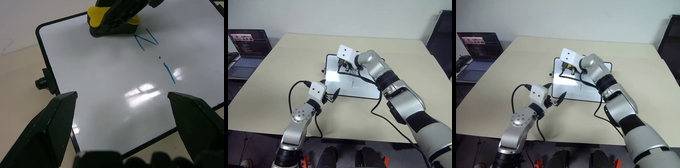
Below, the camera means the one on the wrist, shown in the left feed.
**Question:** Quick one: depth of the drawings at pixel (160, 57) (inches)?
**Answer:** 7.4

**Question:** Which has the larger depth value, the eraser at pixel (94, 16) or the spot at pixel (53, 149)?
**Answer:** eraser at pixel (94, 16)

**Question:** how about the glossy white whiteboard at pixel (105, 91), is it farther than 4.2 inches from the camera
**Answer:** yes

**Question:** Which is farther away in this picture, the spot at pixel (198, 118) or the spot at pixel (136, 110)?
**Answer:** spot at pixel (136, 110)

**Question:** Need to know if the spot at pixel (54, 91) is further from the camera than the spot at pixel (153, 44).
**Answer:** no

**Question:** Depth of the spot at pixel (194, 86) from the viewer (inches)?
**Answer:** 7.0

**Question:** Tell me the distance from the viewpoint to the spot at pixel (120, 87). (in inches)
**Answer:** 6.7

**Question:** If I drew a straight line from the glossy white whiteboard at pixel (105, 91) to the drawings at pixel (160, 57), how long would it be (inches)?
**Answer:** 3.5

